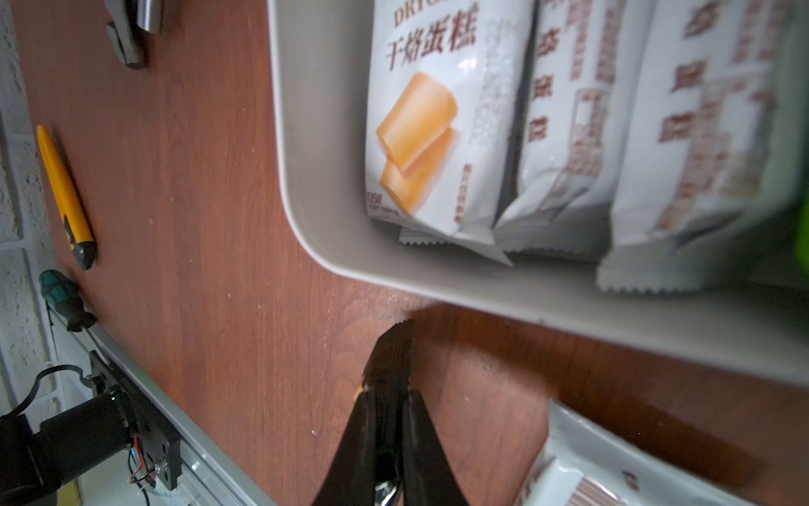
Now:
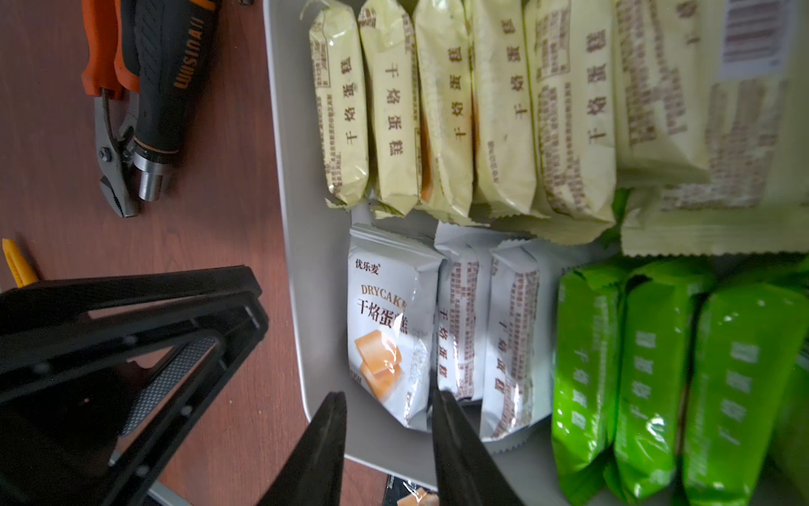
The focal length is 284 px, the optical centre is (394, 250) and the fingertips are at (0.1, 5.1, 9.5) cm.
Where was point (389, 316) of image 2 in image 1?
[440, 30]
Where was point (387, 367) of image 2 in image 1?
[429, 142]
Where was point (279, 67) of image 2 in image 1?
out of view
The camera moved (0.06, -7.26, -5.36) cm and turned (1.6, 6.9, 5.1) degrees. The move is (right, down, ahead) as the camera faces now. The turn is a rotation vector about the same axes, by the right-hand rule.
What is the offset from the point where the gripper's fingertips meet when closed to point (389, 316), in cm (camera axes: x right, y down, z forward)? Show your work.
In image 1: (440, 30)
Lens distortion: small
Corrected for the turn = (440, 30) rotated by (-1.6, -6.9, -5.1) degrees = (386, 42)
Parallax in y = 42 - 316 = -274 px
Pixels from centre = 42 - 250 = -208 px
Depth = (focal length · move down - pixels from centre · move ahead) / parallax = (284 · (-7.26) - (-208) · (-5.36)) / (-274) = (-2061.84 - 1114.88) / (-274) = -3176.72 / (-274) = 11.6 cm
Right of the camera ≈ -0.2 cm
Down from the camera ≈ 2.5 cm
From the fingertips = (right, down, depth) - fingertips = (-0.2, 2.5, 11.6) - (0.1, 5.1, 9.5) = (-0.3, -2.6, 2.1) cm
Between the fingers? no
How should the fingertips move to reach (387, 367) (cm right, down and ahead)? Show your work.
In image 1: (429, 142)
Lens distortion: small
Corrected for the turn = (429, 142) rotated by (-1.6, -6.9, -5.1) degrees = (385, 150)
Parallax in y = 150 - 367 = -217 px
Pixels from centre = 150 - 250 = -100 px
Depth = (focal length · move down - pixels from centre · move ahead) / parallax = (284 · (-7.26) - (-100) · (-5.36)) / (-217) = (-2061.84 - 536) / (-217) = -2597.84 / (-217) = 12.0 cm
Right of the camera ≈ -0.3 cm
Down from the camera ≈ 4.6 cm
From the fingertips = (right, down, depth) - fingertips = (-0.3, 4.6, 12.0) - (0.1, 5.1, 9.5) = (-0.4, -0.5, 2.5) cm
Between the fingers? no
